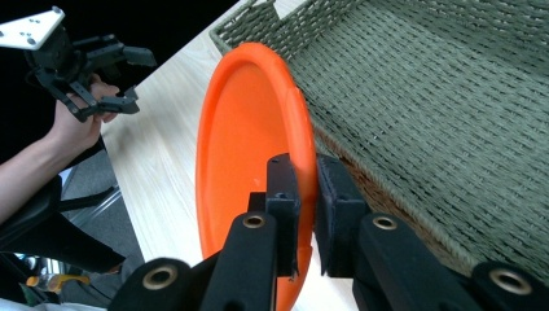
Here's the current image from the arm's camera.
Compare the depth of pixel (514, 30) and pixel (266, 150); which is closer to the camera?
Comparing how far pixel (514, 30) and pixel (266, 150) are from the camera, the nearer is pixel (266, 150).
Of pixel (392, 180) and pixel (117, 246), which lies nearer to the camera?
Pixel (392, 180) and pixel (117, 246) differ in depth, and the closer of them is pixel (392, 180).
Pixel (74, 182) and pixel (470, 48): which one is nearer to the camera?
Of pixel (74, 182) and pixel (470, 48), the lower depth value goes to pixel (470, 48).
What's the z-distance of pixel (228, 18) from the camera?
By my estimate, pixel (228, 18) is 335 mm from the camera.
